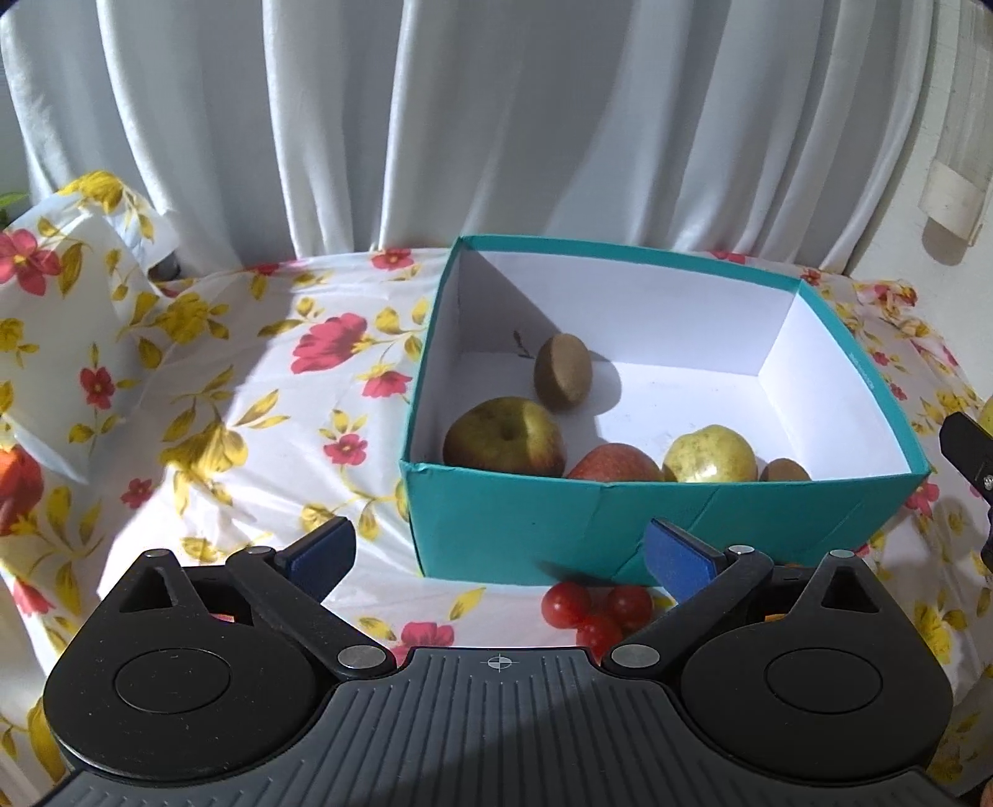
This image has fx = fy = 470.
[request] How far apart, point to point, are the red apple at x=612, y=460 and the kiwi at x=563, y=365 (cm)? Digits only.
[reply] 11.6
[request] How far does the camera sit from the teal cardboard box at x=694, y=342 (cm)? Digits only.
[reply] 36.6
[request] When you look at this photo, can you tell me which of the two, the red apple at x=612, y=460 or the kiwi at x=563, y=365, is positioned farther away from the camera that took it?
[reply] kiwi
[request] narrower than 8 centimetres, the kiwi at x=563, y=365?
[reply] Yes
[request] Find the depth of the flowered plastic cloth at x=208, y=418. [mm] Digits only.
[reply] 323
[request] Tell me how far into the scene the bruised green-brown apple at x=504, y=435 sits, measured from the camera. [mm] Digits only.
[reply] 250
